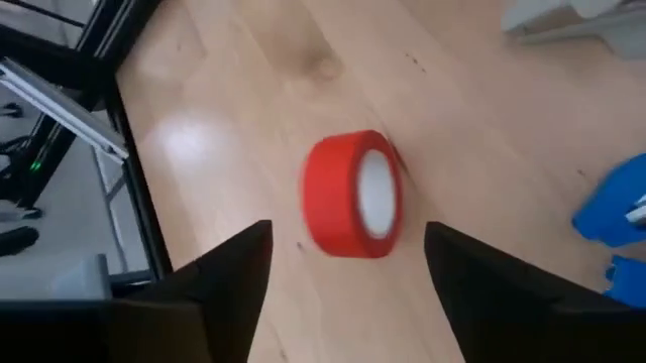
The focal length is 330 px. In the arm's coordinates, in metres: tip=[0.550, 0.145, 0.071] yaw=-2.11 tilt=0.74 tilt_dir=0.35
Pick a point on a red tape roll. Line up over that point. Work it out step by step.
Red tape roll: at (350, 176)
Spot straight below the gripper: (426, 226)
Error right in the picture ≈ -0.010 m
Error up in the picture ≈ 0.022 m
Picture right, in the arm's axes = (cos(yaw), sin(yaw)) = (cos(-2.11), sin(-2.11)) = (-0.513, -0.858)
Picture up, in the arm's axes = (-sin(yaw), cos(yaw)) = (0.858, -0.513)
Move = error right × picture right + error up × picture up = -0.010 × (-0.513, -0.858) + 0.022 × (0.858, -0.513) = (0.024, -0.003) m
New position = tip + move = (0.550, 0.145) + (0.024, -0.003) = (0.574, 0.142) m
Distance to move = √(0.024² + (-0.003)²) = 0.024 m
Lined up before moving (within 0.02 m)? 0.024 ≥ 0.02, so no
